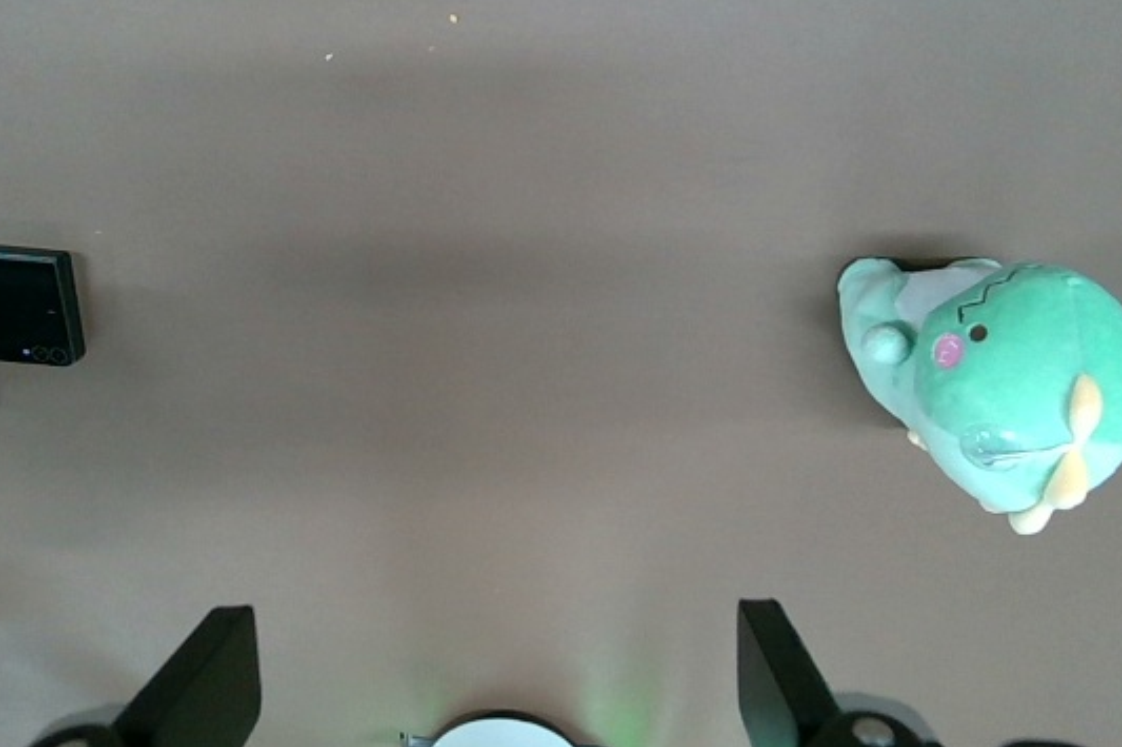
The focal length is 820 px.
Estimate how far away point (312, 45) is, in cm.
49.6
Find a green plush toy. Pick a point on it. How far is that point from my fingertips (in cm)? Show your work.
Where the fingertips would meet: pixel (498, 617), depth ~ 16.4 cm
Green plush toy: pixel (1013, 369), depth ~ 37.0 cm
Ahead = object depth - fingertip depth = 37.0 - 16.4 = 20.6 cm
Right of the fingertips ~ 22.1 cm
Down from the fingertips ~ -3.8 cm
Total distance = sqrt(ahead**2 + right**2 + down**2) = sqrt(20.6**2 + 22.1**2 + (-3.8)**2) = 30.5 cm
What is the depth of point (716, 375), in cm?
56.4
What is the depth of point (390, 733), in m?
0.722
